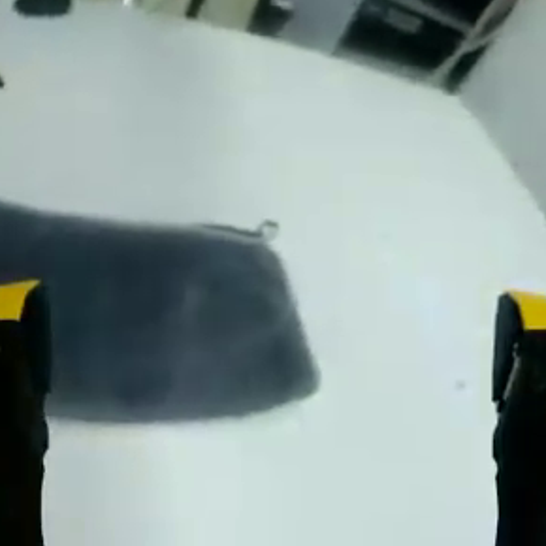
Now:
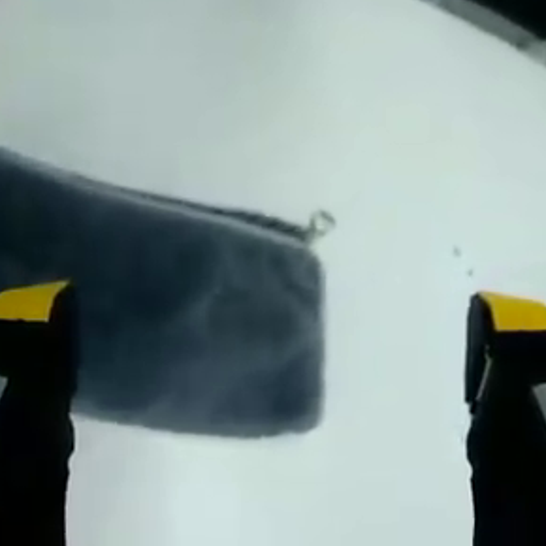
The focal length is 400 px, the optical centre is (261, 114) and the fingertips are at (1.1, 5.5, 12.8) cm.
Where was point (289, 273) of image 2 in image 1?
[252, 263]
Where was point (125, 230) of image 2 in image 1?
[101, 247]
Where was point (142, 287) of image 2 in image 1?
[130, 291]
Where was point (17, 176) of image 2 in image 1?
[0, 210]
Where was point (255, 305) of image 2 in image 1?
[228, 293]
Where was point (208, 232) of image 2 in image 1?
[175, 241]
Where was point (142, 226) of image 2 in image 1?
[116, 243]
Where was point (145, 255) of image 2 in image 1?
[124, 266]
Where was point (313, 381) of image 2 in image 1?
[301, 351]
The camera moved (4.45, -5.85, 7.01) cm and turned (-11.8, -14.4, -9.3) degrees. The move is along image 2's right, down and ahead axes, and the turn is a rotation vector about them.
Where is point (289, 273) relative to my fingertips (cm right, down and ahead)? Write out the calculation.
Match in image 1: (252, 263)
Lens distortion: small
With the camera's turn undone = (252, 263) rotated by (11.8, 14.4, 9.3) degrees = (335, 181)
Shift in y = 181 - 273 = -92 px
Pixels from centre = 181 - 114 = 67 px
Depth = (focal length · move down - pixels from centre · move ahead) / shift = (400 · (-5.85) - 67 · 7.01) / (-92) = (-2340 - 469.67) / (-92) = -2809.67 / (-92) = 30.5 cm
Right of the camera ≈ 2.2 cm
Down from the camera ≈ 12.9 cm
Offset = (right, down, depth) - fingertips = (2.2, 12.9, 30.5) - (1.1, 5.5, 12.8) = (1.1, 7.4, 17.7) cm
If I closed now, would that point be between the fingertips? no
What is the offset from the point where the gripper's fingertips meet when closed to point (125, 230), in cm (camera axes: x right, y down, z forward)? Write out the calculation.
Match in image 1: (101, 247)
Lens distortion: noticeable, but triangulation still works here
With the camera's turn undone = (101, 247) rotated by (11.8, 14.4, 9.3) degrees = (202, 138)
Shift in y = 138 - 230 = -92 px
Pixels from centre = 138 - 114 = 24 px
Depth = (focal length · move down - pixels from centre · move ahead) / shift = (400 · (-5.85) - 24 · 7.01) / (-92) = (-2340 - 168.24) / (-92) = -2508.24 / (-92) = 27.3 cm
Right of the camera ≈ -10.0 cm
Down from the camera ≈ 8.6 cm
Offset = (right, down, depth) - fingertips = (-10.0, 8.6, 27.3) - (1.1, 5.5, 12.8) = (-11.1, 3.1, 14.5) cm
If I closed now, would that point be between the fingertips? no
